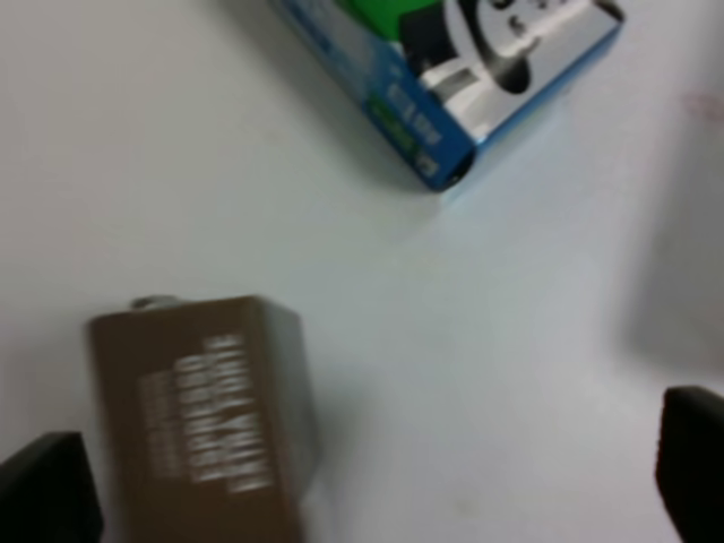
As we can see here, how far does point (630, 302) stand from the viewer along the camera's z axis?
0.199m

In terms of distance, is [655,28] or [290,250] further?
[655,28]

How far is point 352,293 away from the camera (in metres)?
0.188

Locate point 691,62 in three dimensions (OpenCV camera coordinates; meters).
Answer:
(0.098, -0.064, 0.210)

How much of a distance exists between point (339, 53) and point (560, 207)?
7.6cm

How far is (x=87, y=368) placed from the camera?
6.95 inches

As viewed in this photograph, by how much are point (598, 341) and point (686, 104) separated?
7.7 cm

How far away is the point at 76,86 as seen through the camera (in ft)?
0.601

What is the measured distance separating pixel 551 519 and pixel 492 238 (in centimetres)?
7.9

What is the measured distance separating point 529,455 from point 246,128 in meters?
0.119

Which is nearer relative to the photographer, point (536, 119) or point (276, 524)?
point (276, 524)

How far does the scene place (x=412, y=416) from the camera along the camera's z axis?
7.34 inches

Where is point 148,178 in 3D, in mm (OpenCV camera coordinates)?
(-59, -26, 184)

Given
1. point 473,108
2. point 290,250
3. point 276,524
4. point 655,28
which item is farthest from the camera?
point 655,28

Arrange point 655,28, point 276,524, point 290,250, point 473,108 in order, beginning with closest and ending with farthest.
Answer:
point 276,524 → point 473,108 → point 290,250 → point 655,28

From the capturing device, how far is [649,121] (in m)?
0.206

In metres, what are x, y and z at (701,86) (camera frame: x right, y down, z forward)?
(0.101, -0.057, 0.209)

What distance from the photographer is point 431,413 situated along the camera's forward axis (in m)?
0.187

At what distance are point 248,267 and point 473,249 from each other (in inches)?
2.48

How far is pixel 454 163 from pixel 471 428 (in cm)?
7.2

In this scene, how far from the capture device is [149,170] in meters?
0.184

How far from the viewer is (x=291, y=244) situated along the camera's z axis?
187mm

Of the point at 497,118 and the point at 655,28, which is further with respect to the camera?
the point at 655,28
